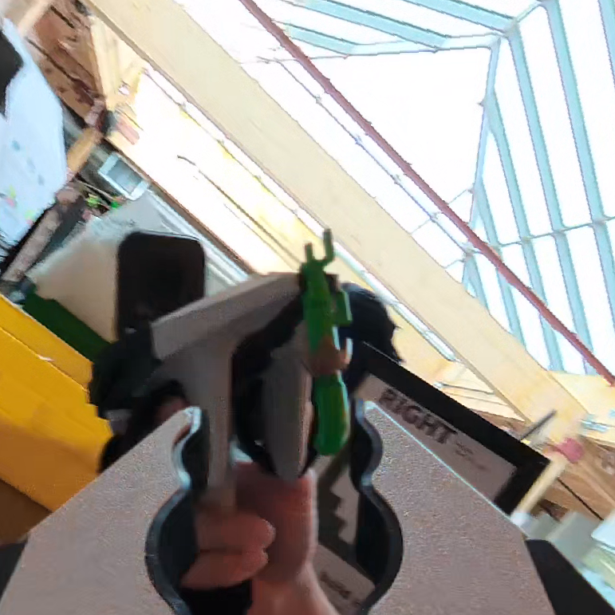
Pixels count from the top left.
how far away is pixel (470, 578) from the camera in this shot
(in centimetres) 8
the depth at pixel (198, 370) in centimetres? 22
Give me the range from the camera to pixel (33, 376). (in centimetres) 49
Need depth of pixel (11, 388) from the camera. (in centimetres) 49
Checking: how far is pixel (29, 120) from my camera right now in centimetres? 150
